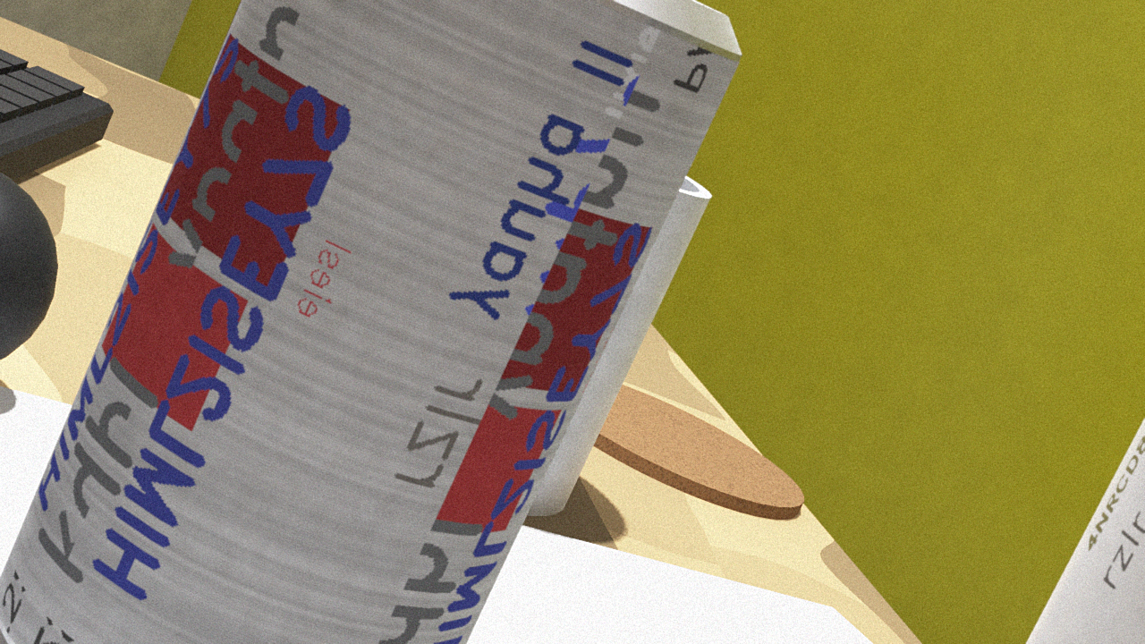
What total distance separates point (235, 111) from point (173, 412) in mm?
40

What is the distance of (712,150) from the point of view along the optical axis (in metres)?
3.632

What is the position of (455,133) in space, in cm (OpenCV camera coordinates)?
(-1.4, -2.3, 24.5)

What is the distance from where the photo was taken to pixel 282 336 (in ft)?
0.823

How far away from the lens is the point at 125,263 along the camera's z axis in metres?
0.511

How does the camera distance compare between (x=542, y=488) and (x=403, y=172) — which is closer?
(x=403, y=172)

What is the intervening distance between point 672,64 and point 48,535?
106 mm

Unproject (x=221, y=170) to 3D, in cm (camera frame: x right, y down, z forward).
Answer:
(-4.6, -2.0, 25.7)

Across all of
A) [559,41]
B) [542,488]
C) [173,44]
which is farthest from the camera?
[173,44]

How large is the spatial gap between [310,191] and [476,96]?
0.96 inches

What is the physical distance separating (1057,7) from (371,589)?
315.6 cm

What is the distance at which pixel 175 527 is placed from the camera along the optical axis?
0.842ft

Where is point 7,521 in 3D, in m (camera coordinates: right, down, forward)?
(-0.092, 0.032, 0.321)

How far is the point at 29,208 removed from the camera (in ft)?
1.192

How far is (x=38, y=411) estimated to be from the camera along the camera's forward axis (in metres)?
0.376

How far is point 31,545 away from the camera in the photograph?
0.896 feet

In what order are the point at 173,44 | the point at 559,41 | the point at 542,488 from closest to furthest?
the point at 559,41 → the point at 542,488 → the point at 173,44

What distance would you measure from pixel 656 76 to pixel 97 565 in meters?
0.098

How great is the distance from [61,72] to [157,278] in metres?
0.494

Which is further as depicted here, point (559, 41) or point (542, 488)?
point (542, 488)

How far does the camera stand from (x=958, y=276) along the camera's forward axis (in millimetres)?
3304

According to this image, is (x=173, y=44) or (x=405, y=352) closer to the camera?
(x=405, y=352)

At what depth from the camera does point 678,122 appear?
0.259 metres
